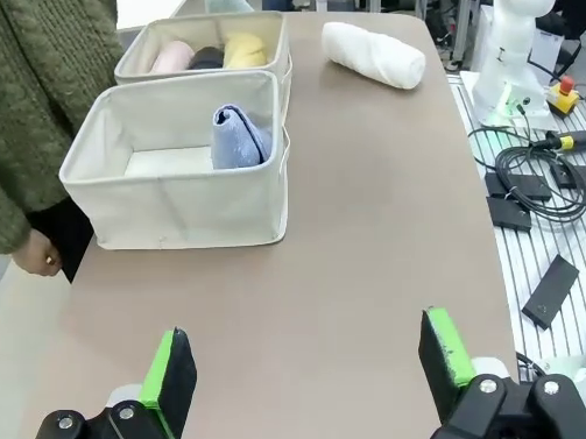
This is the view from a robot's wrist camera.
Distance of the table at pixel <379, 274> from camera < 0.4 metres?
No.
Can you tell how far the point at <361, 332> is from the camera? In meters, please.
0.494 metres.
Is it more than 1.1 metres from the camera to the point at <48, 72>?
No.
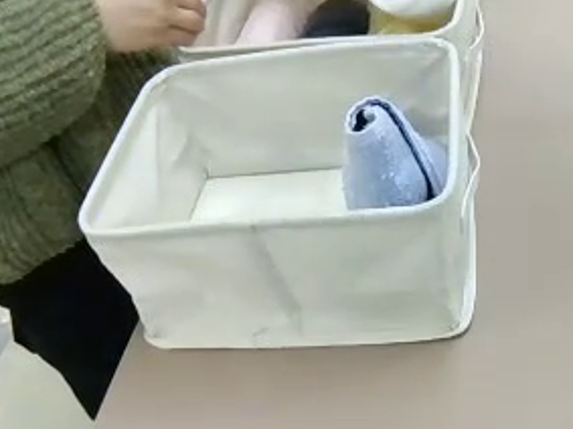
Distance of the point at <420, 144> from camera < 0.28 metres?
No.
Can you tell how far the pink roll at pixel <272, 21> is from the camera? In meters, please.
0.824 metres.
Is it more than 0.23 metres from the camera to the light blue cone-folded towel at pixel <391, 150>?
Yes.
